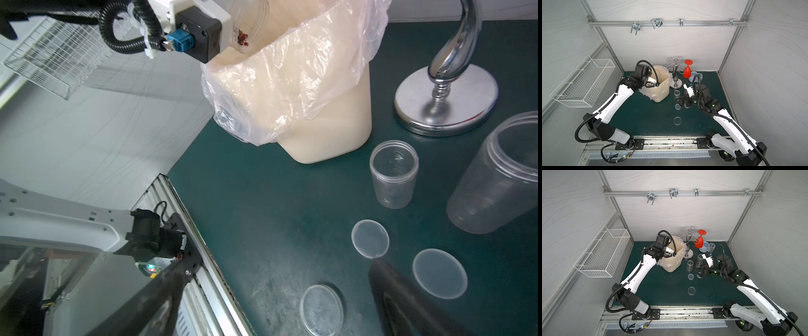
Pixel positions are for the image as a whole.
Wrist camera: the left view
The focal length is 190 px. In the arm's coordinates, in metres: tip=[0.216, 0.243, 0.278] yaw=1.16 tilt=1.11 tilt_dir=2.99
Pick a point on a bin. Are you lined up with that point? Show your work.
Bin: pixel (335, 137)
Where the gripper would land if lowered straight down: (354, 291)
Gap right in the image ≈ 0.024 m (measured in the arm's xy plane; from this camera angle, the point appears left of the landing spot)
Gap up in the image ≈ 0.215 m
Image right, in the arm's axes = (cos(yaw), sin(yaw)) = (cos(1.16), sin(1.16)) = (0.399, 0.917)
Image up, in the arm's axes = (-sin(yaw), cos(yaw)) = (-0.917, 0.399)
Move = gap right × image right + gap up × image up = 0.024 × (0.399, 0.917) + 0.215 × (-0.917, 0.399) = (-0.188, 0.108) m
Goal = tip + move = (0.216, 0.243) + (-0.188, 0.108) = (0.028, 0.351) m
Length of the move = √((-0.188)² + 0.108²) = 0.217 m
Lined up (within 0.02 m)? 0.217 ≥ 0.02, so no
